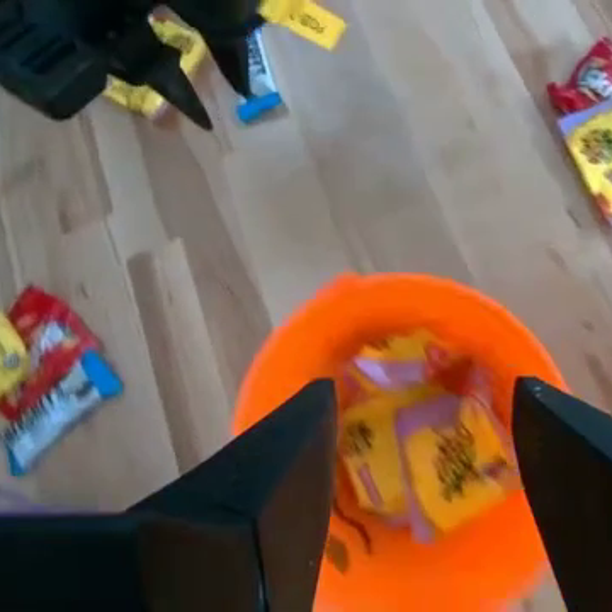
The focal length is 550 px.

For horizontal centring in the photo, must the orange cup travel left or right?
Left.
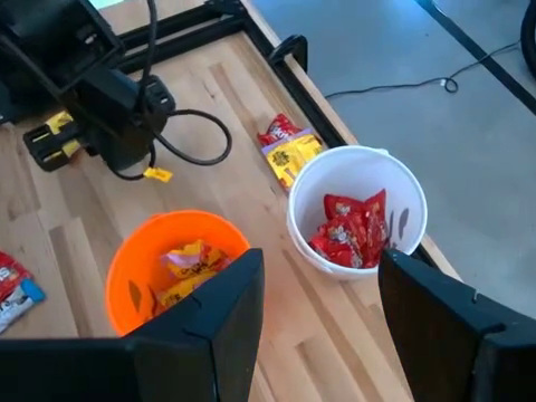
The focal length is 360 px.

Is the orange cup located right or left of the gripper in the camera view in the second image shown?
Left.
